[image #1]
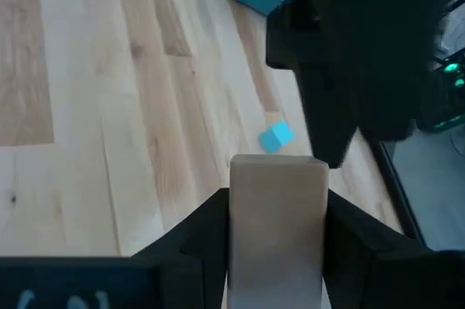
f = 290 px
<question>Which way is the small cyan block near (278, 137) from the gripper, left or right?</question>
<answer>Right, that's it.</answer>
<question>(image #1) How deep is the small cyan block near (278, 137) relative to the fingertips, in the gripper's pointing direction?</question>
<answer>Looks like 27.3 cm.</answer>
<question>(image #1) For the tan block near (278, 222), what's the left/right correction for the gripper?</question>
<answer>Best guess: 0.1 cm to the right.</answer>
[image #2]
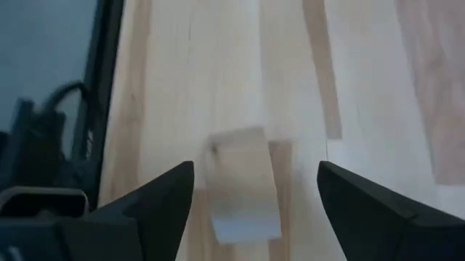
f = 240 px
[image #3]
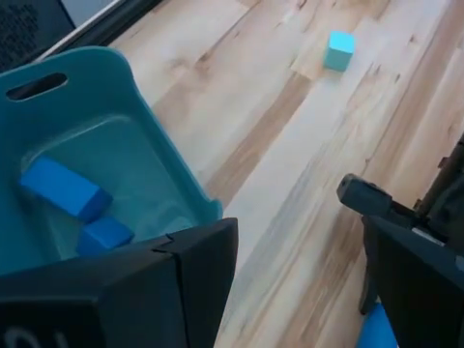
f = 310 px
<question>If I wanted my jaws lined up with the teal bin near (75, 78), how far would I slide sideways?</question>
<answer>Close to 18.2 cm to the left.</answer>
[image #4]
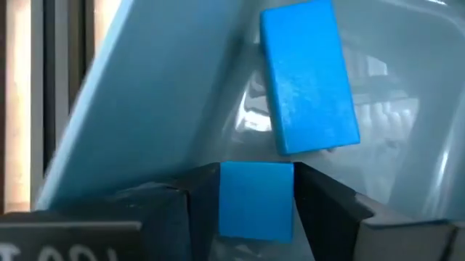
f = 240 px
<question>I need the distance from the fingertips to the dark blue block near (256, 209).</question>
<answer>It's 1.8 cm.</answer>
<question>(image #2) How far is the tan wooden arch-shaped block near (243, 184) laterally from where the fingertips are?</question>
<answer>Roughly 0.7 cm to the left.</answer>
